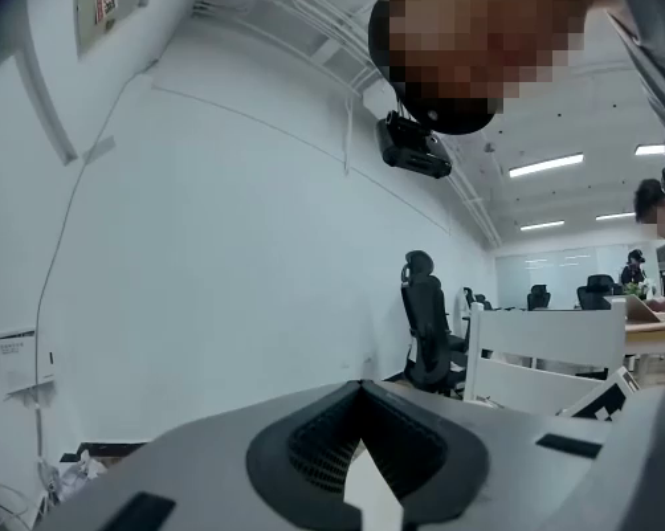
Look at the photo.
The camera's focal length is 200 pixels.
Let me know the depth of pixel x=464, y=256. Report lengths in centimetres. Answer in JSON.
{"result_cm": 343.1}

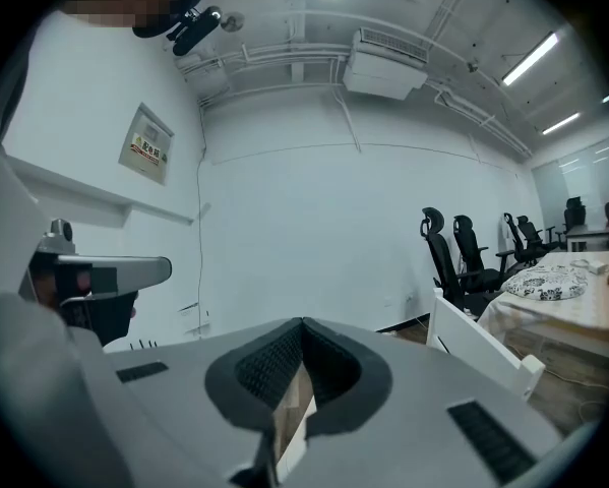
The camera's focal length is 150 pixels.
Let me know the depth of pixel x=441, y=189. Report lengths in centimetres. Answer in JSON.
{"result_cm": 143.6}

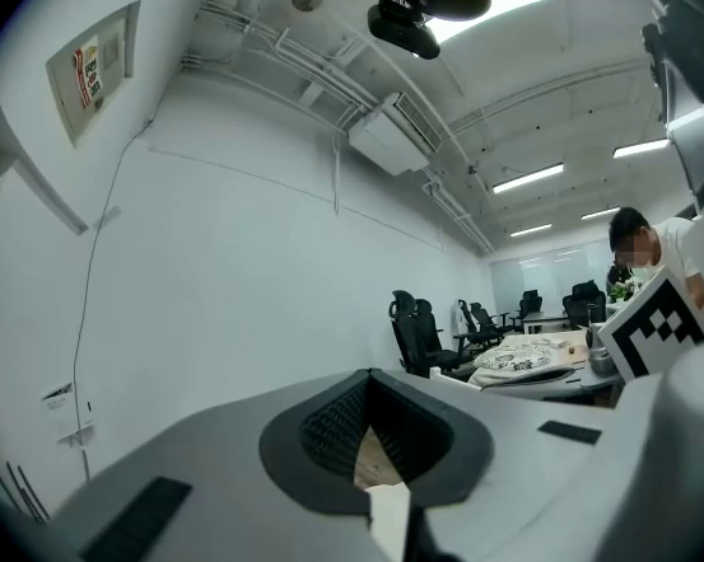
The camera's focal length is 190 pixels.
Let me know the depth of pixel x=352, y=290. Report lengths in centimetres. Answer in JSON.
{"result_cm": 171.4}

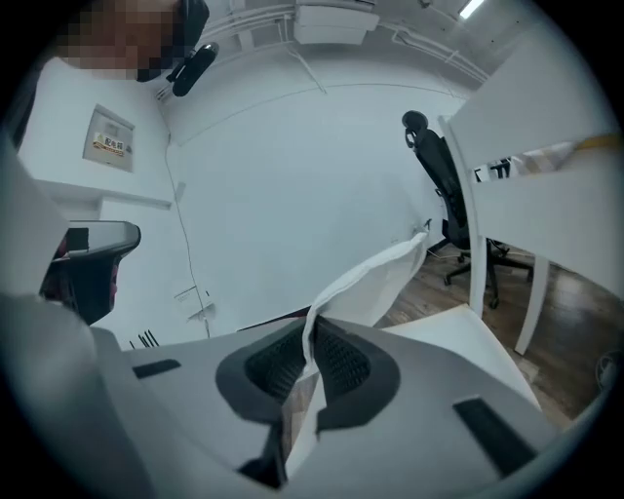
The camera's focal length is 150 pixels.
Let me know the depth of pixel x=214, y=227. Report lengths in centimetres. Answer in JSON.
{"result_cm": 111.9}

